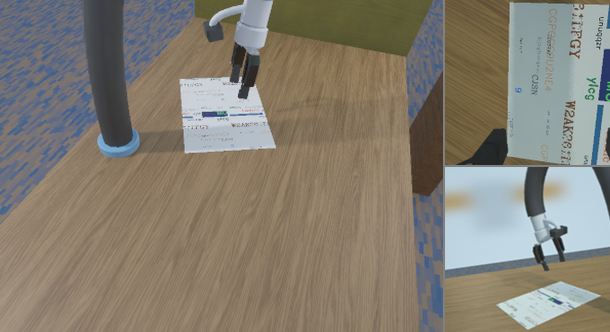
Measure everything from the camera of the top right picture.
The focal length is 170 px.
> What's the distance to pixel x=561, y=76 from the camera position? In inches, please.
approximately 8.6 inches
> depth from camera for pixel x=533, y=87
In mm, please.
approximately 231 millimetres
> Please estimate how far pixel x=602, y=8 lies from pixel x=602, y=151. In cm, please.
approximately 17.9 centimetres
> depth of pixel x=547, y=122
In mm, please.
approximately 229 millimetres
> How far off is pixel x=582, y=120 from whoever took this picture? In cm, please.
approximately 21.3 centimetres
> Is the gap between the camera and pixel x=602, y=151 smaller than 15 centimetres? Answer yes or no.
no
